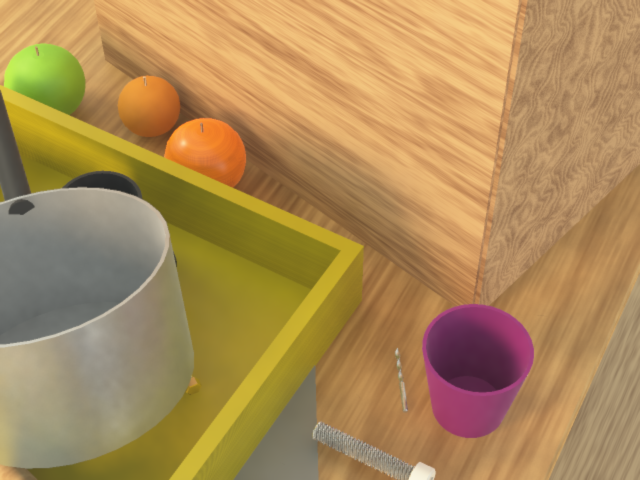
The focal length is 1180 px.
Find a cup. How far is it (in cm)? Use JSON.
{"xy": [475, 365], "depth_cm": 97.2}
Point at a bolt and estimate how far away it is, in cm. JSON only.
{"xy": [371, 454], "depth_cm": 91.5}
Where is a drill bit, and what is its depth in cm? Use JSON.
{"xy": [401, 383], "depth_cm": 97.7}
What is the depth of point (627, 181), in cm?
112.8
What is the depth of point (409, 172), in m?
0.964
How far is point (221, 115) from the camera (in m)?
1.135
